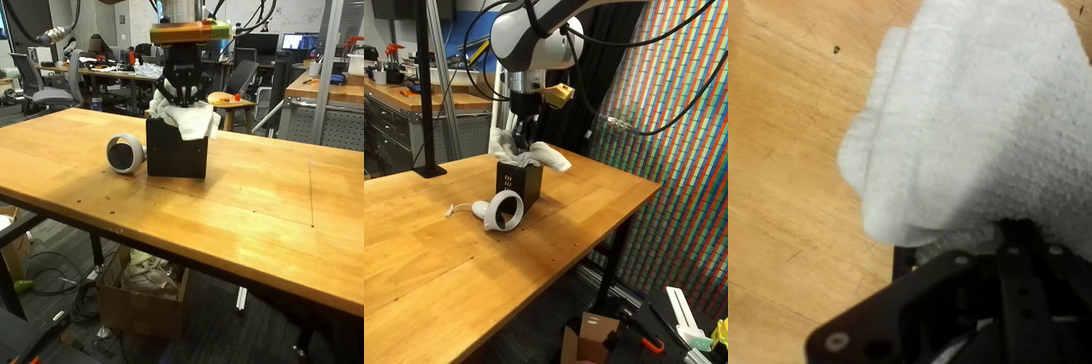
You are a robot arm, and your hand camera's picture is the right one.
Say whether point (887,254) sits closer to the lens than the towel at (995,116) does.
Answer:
Nope
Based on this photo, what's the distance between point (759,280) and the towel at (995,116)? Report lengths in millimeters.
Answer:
290 mm
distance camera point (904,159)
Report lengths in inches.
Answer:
5.9 in
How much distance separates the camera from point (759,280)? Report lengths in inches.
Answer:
13.7 in
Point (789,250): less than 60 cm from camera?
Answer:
Yep
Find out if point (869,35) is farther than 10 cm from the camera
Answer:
Yep
